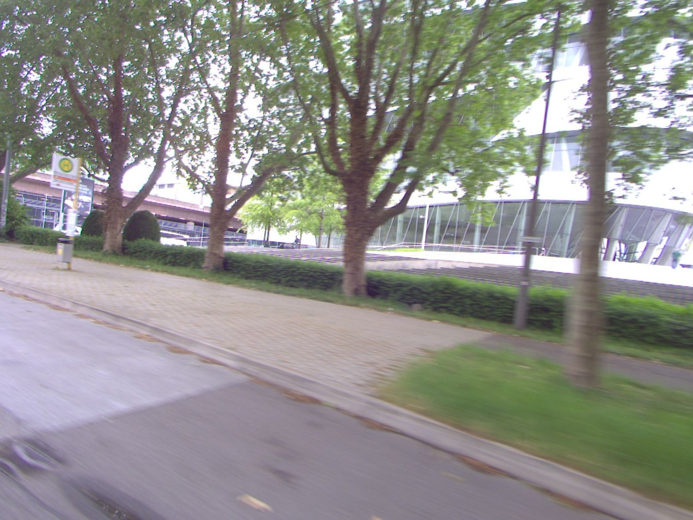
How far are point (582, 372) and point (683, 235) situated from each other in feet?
242

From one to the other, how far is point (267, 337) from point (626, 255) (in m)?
91.6

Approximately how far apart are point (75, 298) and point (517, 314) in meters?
11.3

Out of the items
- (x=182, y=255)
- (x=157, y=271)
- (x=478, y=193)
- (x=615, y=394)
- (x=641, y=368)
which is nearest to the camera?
(x=615, y=394)

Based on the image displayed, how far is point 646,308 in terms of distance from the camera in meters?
13.3

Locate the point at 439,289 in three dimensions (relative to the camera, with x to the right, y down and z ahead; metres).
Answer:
(3.09, 0.94, 14.37)

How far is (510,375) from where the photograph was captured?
5757mm

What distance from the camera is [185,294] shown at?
10.8m

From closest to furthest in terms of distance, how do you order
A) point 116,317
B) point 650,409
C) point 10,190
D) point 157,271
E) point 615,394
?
point 650,409
point 615,394
point 116,317
point 157,271
point 10,190

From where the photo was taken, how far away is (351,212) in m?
15.0

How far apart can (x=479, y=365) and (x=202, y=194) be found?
677 inches

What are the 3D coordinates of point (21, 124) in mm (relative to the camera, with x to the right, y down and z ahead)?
(-17910, -7192, 22813)

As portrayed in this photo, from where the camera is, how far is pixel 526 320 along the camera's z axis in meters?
12.9

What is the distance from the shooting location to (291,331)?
746 centimetres

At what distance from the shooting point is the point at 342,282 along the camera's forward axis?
16177 mm

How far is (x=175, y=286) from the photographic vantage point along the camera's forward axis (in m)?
12.7

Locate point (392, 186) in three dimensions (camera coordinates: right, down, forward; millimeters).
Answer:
(1680, -2634, 16064)

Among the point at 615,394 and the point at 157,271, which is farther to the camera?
the point at 157,271

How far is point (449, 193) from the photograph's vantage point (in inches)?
651

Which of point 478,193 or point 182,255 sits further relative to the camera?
point 182,255

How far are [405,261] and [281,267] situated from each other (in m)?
12.3

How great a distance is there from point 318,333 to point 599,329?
14.2 feet

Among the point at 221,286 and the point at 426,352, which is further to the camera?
the point at 221,286
